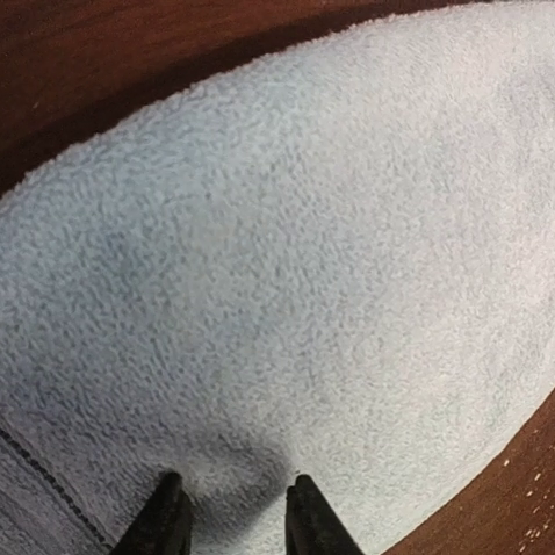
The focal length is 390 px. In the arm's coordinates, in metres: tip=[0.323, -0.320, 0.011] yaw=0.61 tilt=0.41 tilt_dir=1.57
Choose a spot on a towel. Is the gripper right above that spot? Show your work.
Towel: at (317, 267)
Going straight down, the gripper lands at: (236, 491)
Error right in the picture ≈ 0.020 m
Error up in the picture ≈ 0.058 m
Picture right, in the arm's axes = (cos(yaw), sin(yaw)) = (cos(0.61), sin(0.61)) = (0.820, 0.573)
Picture up, in the arm's axes = (-sin(yaw), cos(yaw)) = (-0.573, 0.820)
Move = error right × picture right + error up × picture up = 0.020 × (0.820, 0.573) + 0.058 × (-0.573, 0.820) = (-0.017, 0.059) m
New position = tip + move = (0.323, -0.320) + (-0.017, 0.059) = (0.306, -0.261) m
Distance to move = √((-0.017)² + 0.059²) = 0.061 m
Lined up (within 0.02 m)? 0.061 ≥ 0.02, so no
